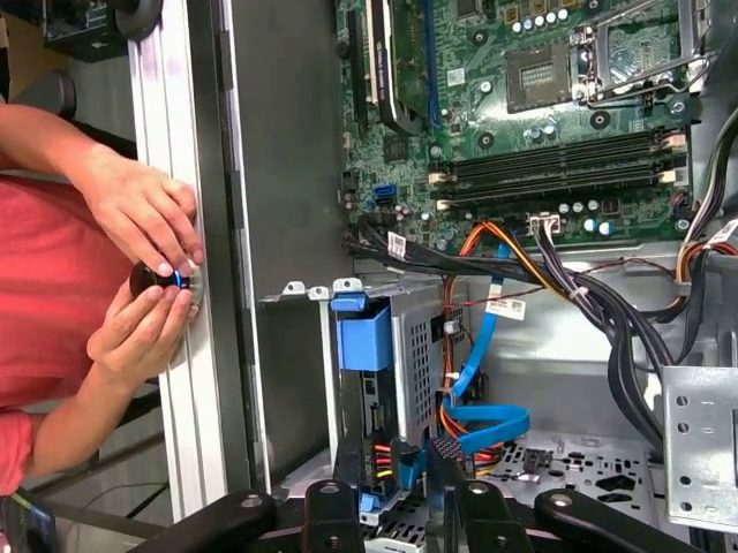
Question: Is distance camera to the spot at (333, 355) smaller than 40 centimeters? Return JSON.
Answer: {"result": true}

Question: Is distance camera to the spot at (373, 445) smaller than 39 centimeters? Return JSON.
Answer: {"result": true}

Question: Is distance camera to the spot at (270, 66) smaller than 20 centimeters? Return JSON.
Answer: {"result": false}

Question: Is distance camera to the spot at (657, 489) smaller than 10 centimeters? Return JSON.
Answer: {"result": false}

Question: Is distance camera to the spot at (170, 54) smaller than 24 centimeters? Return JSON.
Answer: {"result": false}

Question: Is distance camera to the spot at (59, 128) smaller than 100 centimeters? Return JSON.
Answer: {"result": true}

